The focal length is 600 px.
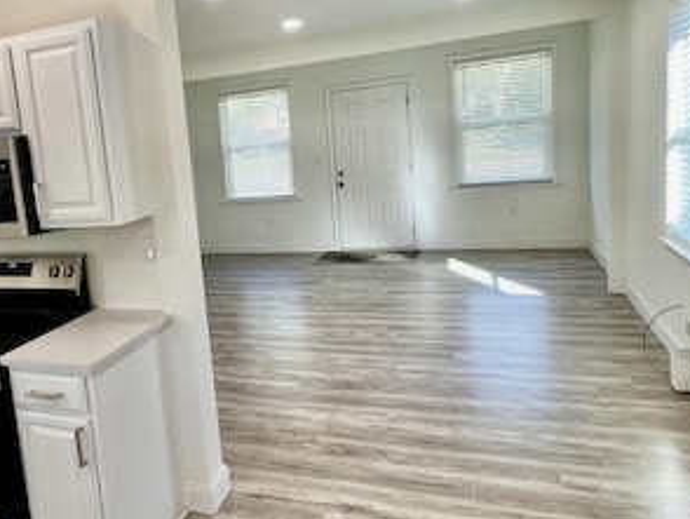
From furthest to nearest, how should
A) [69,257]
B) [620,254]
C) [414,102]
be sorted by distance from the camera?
[414,102], [620,254], [69,257]

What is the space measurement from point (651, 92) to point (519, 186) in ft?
9.91

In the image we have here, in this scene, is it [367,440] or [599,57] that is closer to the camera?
[367,440]

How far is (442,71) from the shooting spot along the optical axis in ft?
24.9

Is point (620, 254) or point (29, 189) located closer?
point (29, 189)

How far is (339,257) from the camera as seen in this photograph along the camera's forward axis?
7.93 metres

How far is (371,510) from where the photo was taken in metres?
2.80

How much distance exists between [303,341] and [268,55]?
3.18 metres

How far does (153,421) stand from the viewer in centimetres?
242

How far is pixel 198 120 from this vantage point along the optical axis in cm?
810

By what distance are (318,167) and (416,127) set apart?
4.29 feet

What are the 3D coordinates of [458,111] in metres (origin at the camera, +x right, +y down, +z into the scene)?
(1.23, -1.80, 7.69)

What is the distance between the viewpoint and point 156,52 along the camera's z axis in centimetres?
229

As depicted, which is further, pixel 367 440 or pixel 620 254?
pixel 620 254

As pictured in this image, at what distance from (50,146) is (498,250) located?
6495mm

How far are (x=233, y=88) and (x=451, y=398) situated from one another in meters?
5.56

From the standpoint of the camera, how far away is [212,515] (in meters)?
2.70

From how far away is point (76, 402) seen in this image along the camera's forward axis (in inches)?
79.2

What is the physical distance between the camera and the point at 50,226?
7.35 feet

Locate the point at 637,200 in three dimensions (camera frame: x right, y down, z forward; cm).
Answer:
(218, -48, 544)

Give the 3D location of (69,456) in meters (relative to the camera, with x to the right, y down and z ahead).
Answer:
(-1.03, 0.73, 2.06)

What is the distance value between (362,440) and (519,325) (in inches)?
88.6

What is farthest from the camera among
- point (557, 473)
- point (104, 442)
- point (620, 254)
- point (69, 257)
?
point (620, 254)
